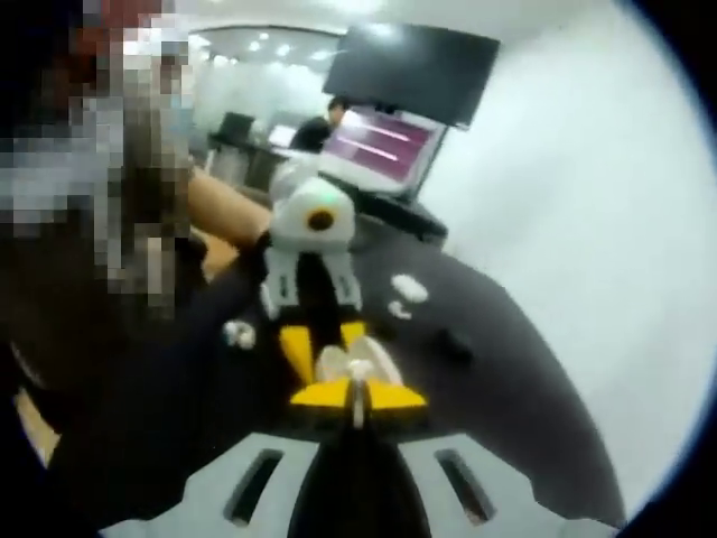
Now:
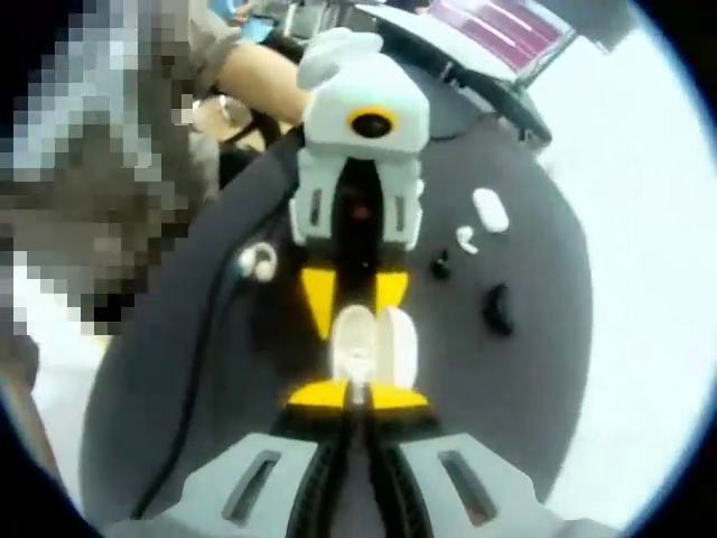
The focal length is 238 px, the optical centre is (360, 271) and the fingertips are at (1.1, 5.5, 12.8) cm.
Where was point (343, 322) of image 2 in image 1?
[325, 355]
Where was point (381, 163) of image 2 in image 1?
[324, 254]
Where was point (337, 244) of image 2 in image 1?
[304, 310]
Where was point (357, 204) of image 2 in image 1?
[309, 288]
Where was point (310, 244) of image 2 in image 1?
[283, 313]
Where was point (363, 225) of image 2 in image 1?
[317, 305]
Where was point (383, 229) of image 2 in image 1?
[336, 297]
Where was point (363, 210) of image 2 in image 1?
[313, 295]
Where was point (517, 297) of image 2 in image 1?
[464, 336]
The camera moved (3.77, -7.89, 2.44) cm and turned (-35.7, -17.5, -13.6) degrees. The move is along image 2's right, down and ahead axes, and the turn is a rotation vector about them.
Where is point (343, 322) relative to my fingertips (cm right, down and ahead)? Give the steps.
Same point in image 1: (325, 355)
Lens distortion: small
Without the rotation = (325, 355) rotated by (35.7, 17.5, 13.6) degrees = (400, 200)
Parallax in y = 200 − 322 = -122 px
Pixels from centre = 200 − 271 = -71 px
Depth = (focal length × move down − pixels from centre × move ahead) / parallax = (238 × (-7.89) − (-71) × 2.44) / (-122) = (-1877.82 − (-173.24)) / (-122) = -1704.58 / (-122) = 14.0 cm
Right of the camera = (x − centre x) × depth / focal length = (343 − 360) × 14.0 / 238 = -1.0 cm
Down from the camera = (y − centre y) × depth / focal length = (322 − 271) × 14.0 / 238 = 3.0 cm
Offset = (right, down, depth) − fingertips = (-1.0, 3.0, 14.0) − (1.1, 5.5, 12.8) = (-2.1, -2.5, 1.2) cm
Between the fingers? no
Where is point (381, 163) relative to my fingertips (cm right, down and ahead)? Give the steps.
Same point in image 1: (324, 254)
Lens distortion: too large to triangulate
Estimated depth ≈ 15.3 cm
Right of the camera ≈ 1.5 cm
Down from the camera ≈ -7.6 cm
Offset = (right, down, depth) − fingertips = (1.5, -7.6, 15.3) − (1.1, 5.5, 12.8) = (0.4, -13.1, 2.5) cm
Between the fingers? no
